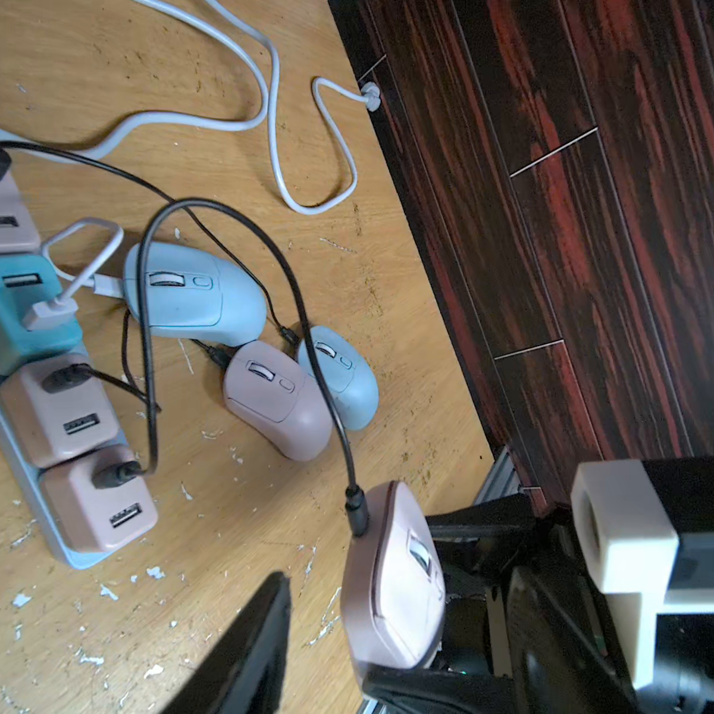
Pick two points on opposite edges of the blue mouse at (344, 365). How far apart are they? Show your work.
Actual size ≈ 9.6 cm
Edges: (328, 328), (368, 422)
Size in pixels = √((368 − 328)² + (422 − 328)²) = 102 px
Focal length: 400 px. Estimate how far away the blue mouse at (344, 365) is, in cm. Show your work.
Depth = focal length × actual size ÷ size in pixels = 400 × 9.6 ÷ 102 = 37.6 cm
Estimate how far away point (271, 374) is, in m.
0.305
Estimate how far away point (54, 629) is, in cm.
20.3
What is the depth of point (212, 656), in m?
0.068
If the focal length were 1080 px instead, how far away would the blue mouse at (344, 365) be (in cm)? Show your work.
Depth = focal length × actual size ÷ size in pixels = 1080 × 9.6 ÷ 102 = 101.6 cm
